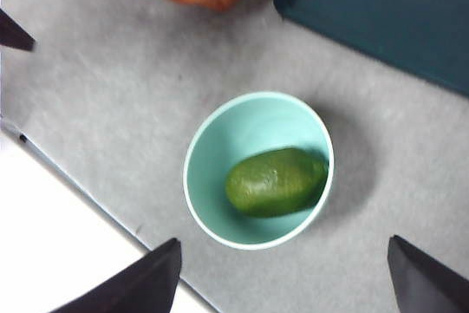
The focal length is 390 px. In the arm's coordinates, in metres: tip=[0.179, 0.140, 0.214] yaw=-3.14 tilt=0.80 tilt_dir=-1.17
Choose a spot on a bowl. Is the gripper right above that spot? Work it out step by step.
Bowl: at (204, 158)
Spot straight below the gripper: (377, 278)
Error right in the image ≈ -0.127 m
Error up in the image ≈ 0.093 m
Image right, in the arm's axes = (cos(yaw), sin(yaw)) = (cos(-3.14), sin(-3.14)) = (-1.000, -0.002)
Image up, in the arm's axes = (-sin(yaw), cos(yaw)) = (0.002, -1.000)
Move = error right × image right + error up × image up = -0.127 × (-1.000, -0.002) + 0.093 × (0.002, -1.000) = (0.127, -0.093) m
New position = tip + move = (0.179, 0.140) + (0.127, -0.093) = (0.306, 0.047) m
Distance to move = √(0.127² + (-0.093)²) = 0.157 m
Lined up (within 0.02 m)? 0.157 ≥ 0.02, so no
